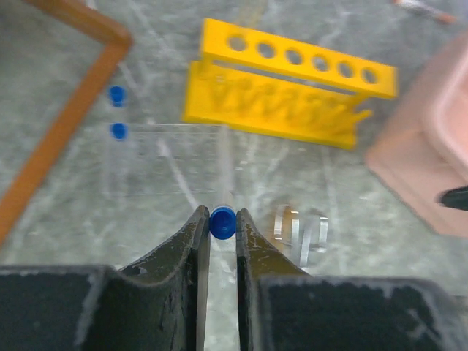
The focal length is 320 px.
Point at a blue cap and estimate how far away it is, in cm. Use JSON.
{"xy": [222, 219], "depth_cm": 13.8}
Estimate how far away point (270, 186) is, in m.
0.395
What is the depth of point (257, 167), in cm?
39.5
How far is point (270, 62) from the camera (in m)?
0.324
